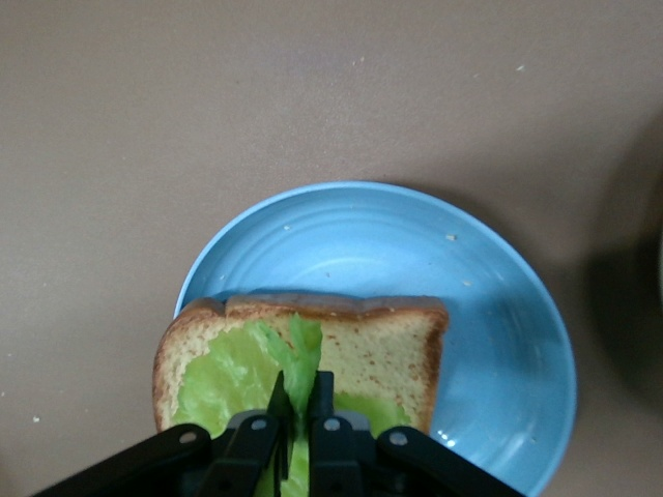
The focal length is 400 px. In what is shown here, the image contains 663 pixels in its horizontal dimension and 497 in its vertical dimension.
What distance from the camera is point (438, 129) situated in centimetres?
19.1

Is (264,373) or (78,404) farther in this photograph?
(78,404)

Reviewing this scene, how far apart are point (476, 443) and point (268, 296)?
0.135m

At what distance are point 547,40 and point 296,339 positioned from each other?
0.552 ft

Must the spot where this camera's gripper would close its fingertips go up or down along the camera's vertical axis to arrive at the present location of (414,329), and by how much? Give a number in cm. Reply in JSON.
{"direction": "up", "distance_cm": 2.2}

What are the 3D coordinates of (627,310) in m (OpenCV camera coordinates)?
(0.137, 0.028, 0.186)

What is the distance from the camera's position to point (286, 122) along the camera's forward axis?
0.683ft

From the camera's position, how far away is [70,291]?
265 millimetres

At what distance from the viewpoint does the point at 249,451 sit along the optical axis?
4.13 inches

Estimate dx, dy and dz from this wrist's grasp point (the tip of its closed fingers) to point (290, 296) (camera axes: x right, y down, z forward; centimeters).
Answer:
(-1.2, -3.6, 4.5)

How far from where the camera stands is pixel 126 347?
0.264 m

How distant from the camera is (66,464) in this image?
30.1 cm

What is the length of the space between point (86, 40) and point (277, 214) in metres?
0.154

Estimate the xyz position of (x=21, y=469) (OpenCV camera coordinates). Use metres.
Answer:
(-0.247, 0.173, 0.314)

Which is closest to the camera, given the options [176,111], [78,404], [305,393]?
[305,393]

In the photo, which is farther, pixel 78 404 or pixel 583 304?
pixel 78 404

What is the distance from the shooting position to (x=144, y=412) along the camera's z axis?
27.2 cm

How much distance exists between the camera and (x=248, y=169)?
0.218 metres

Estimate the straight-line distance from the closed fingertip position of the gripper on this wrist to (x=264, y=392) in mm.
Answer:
18

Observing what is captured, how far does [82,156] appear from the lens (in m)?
0.242

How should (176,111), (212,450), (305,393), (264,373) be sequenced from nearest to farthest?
(212,450)
(305,393)
(264,373)
(176,111)

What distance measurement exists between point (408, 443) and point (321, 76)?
0.554ft

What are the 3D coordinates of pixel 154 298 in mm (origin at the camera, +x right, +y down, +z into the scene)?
(-112, 30, 250)

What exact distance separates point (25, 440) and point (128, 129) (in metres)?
0.258

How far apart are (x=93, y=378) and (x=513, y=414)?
268 mm

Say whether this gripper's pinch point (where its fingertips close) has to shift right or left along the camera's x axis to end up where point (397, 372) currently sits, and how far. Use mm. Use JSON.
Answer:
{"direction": "right", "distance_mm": 41}

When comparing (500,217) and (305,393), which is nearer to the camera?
(305,393)
